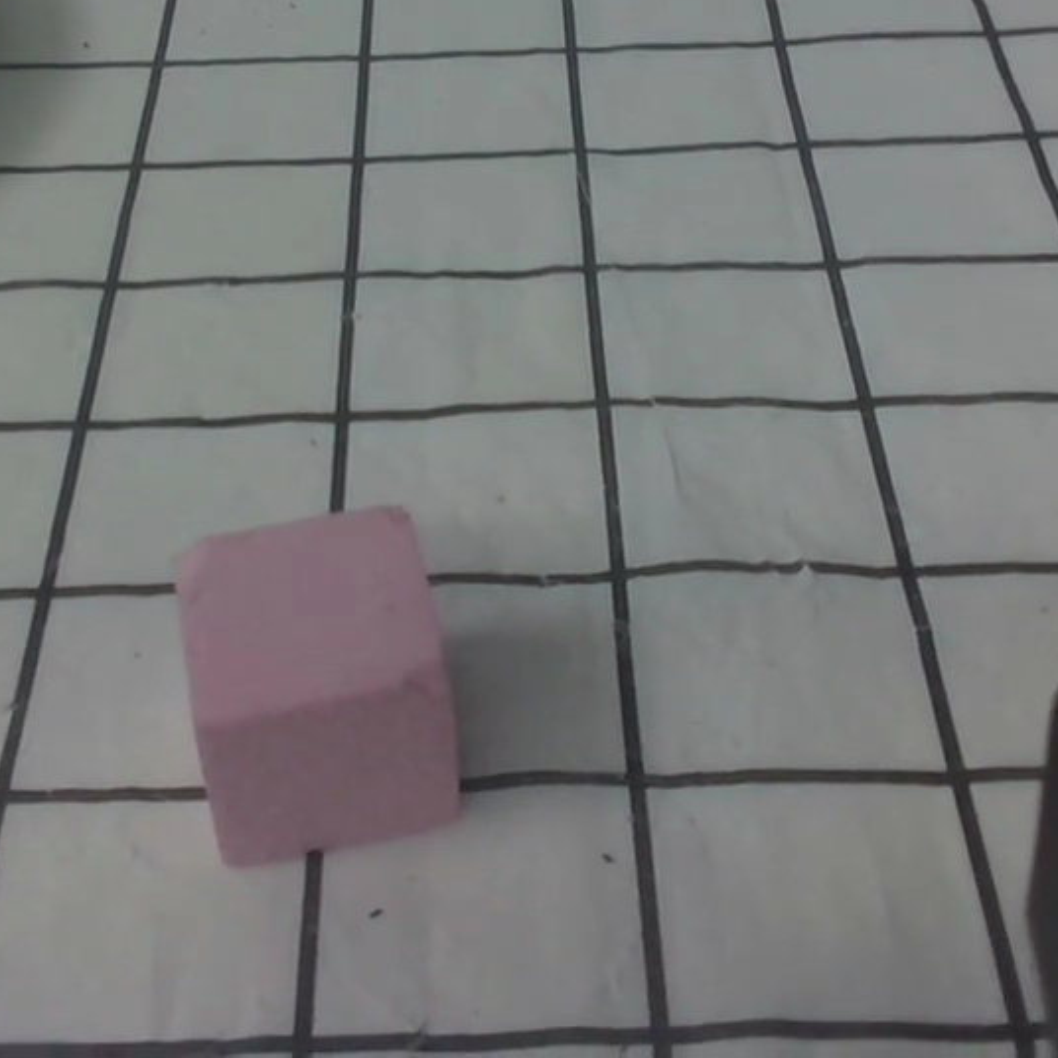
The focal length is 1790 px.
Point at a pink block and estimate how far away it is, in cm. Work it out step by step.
Location: (308, 610)
Endpoints: (290, 523), (346, 844)
Size in the image = √((346 − 290)² + (844 − 523)²) = 326 px
True size ≈ 4.7 cm
Depth = focal length × true size ÷ size in the image = 1790 × 4.7 ÷ 326 = 25.8 cm
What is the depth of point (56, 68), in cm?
41.5
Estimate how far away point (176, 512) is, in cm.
31.1
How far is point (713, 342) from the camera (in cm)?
33.8
